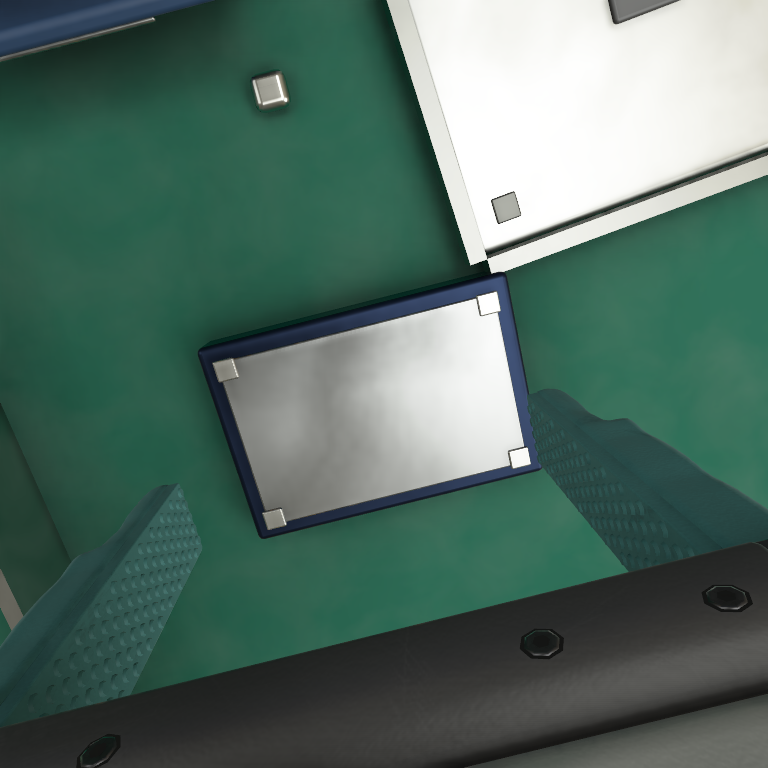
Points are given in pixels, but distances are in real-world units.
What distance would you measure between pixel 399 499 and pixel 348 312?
0.314 ft

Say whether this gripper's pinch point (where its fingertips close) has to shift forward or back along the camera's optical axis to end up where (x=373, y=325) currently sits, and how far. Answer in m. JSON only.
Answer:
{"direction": "forward", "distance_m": 0.080}

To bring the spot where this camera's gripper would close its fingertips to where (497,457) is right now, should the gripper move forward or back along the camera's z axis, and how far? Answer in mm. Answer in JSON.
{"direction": "forward", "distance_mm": 99}

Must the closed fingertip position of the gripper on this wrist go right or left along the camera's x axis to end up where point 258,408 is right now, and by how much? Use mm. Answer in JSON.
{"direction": "left", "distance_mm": 51}

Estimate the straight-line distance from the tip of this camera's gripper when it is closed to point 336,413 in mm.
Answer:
92

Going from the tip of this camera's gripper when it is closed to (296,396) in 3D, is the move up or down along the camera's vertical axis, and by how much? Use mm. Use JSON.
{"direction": "up", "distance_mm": 22}

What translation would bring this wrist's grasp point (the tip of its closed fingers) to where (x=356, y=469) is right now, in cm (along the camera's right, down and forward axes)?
(-0.6, 1.3, 9.7)

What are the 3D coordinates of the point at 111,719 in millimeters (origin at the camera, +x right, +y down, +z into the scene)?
(-32, 40, 69)

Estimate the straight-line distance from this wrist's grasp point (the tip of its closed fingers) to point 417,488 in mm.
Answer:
106

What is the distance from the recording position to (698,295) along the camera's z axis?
29.0 cm

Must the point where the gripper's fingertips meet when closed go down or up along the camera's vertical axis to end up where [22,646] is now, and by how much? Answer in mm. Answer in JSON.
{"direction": "down", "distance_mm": 22}

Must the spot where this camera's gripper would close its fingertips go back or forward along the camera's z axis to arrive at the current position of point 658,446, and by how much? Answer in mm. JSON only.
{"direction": "back", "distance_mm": 60}

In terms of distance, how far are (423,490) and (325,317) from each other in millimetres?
98

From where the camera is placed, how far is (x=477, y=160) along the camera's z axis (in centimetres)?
26.7

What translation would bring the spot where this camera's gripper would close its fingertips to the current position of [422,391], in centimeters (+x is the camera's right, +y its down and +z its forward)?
(2.5, -2.5, 8.9)

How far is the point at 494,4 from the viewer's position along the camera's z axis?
251 millimetres

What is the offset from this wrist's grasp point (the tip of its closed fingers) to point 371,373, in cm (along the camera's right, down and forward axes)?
(0.1, -3.3, 8.5)

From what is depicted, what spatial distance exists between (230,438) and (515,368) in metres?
0.139

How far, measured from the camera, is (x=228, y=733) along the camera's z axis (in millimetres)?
62

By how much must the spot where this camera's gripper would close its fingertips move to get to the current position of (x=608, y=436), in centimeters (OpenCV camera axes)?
(5.9, -1.6, -4.9)
